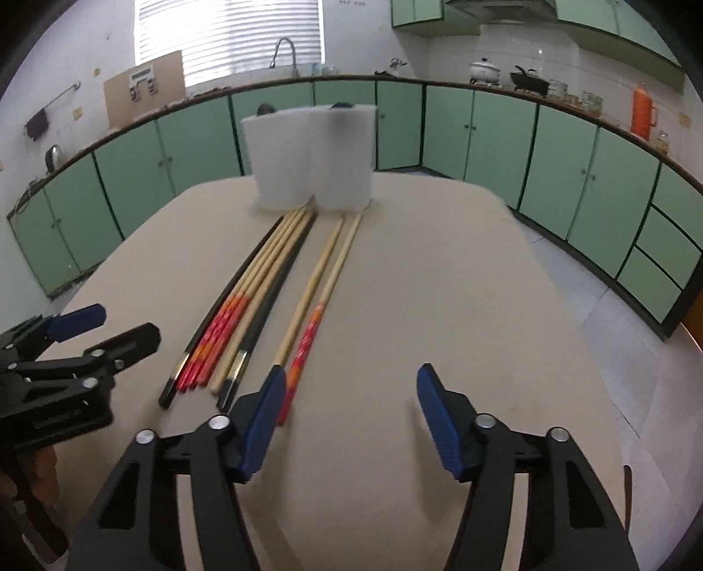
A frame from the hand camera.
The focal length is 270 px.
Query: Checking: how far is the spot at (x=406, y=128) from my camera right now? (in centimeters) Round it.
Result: I'd estimate 169 cm.
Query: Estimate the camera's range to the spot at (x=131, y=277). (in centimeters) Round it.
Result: It's about 24 cm away.
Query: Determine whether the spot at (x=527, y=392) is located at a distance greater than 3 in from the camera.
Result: yes
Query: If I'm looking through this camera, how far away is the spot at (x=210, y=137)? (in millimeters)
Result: Its depth is about 1156 mm.
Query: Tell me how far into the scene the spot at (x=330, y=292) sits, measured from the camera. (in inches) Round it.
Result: Somewhere near 8 in.
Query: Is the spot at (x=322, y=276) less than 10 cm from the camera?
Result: no
